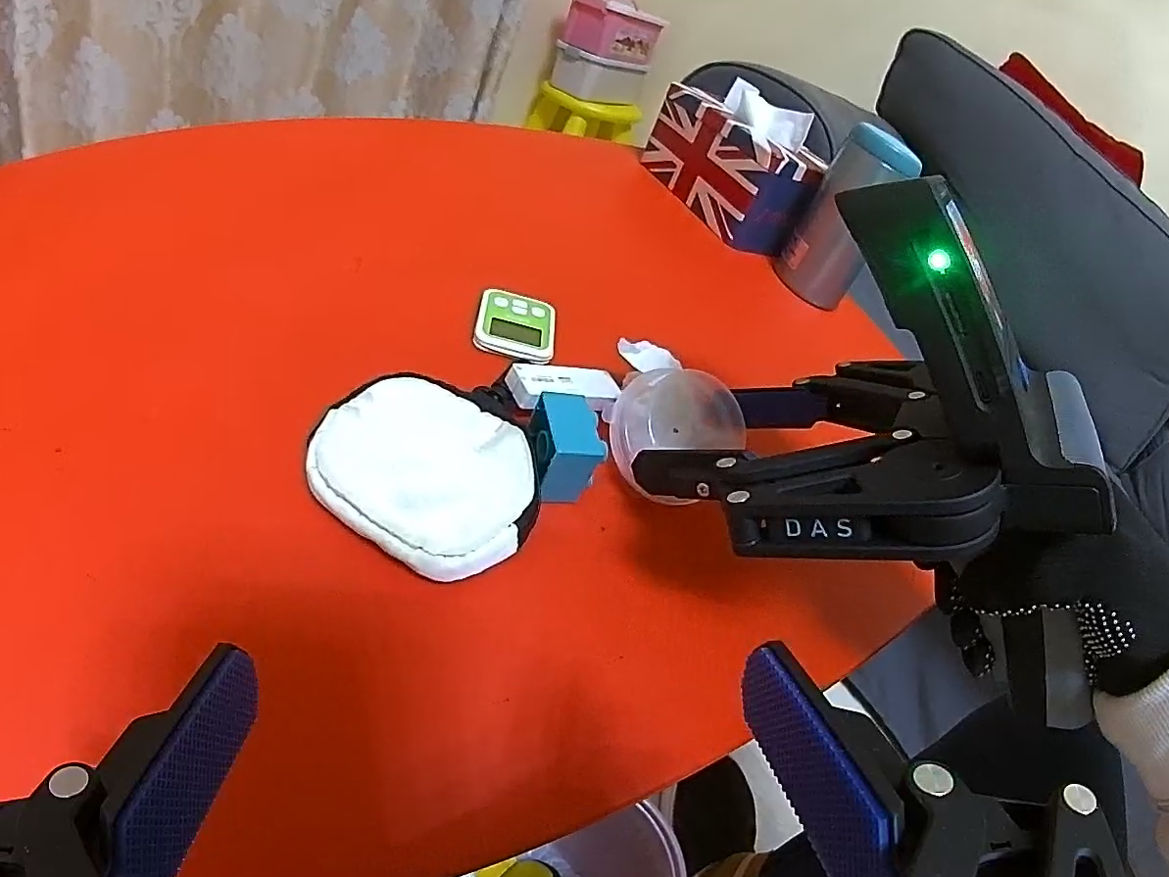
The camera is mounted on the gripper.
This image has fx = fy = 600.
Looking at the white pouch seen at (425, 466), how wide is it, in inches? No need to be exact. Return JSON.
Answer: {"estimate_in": 3}
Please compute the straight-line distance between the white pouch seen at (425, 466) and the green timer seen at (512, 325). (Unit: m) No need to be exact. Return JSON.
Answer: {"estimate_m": 0.11}
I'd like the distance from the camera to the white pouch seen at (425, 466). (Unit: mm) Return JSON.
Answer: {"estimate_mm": 216}
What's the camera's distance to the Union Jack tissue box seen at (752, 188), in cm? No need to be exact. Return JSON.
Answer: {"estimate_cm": 42}
